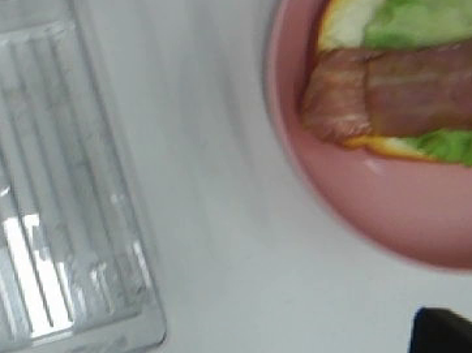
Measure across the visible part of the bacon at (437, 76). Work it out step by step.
Real size: about 4.2 cm
Opposite edges: (435, 47), (443, 127)
Size in the image = sqrt((443 - 435)^2 + (127 - 47)^2) = 80 px
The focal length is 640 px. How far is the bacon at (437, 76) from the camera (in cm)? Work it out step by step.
Distance = focal length * real size / size in the image = 640 * 4.2 / 80 = 33.6 cm
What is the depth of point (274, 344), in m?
0.366
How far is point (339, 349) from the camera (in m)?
0.368
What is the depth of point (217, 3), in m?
0.362
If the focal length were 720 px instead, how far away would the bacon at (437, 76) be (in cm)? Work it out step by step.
Distance = focal length * real size / size in the image = 720 * 4.2 / 80 = 37.8 cm
